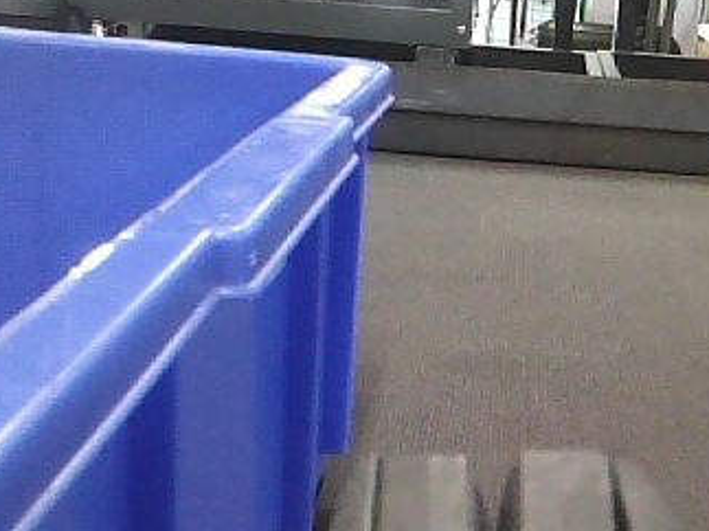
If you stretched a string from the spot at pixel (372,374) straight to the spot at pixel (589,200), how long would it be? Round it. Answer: approx. 38cm
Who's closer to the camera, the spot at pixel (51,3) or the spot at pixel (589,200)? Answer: the spot at pixel (589,200)
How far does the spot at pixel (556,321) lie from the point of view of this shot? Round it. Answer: approx. 64cm
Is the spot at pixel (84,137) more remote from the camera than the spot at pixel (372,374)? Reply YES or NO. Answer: NO
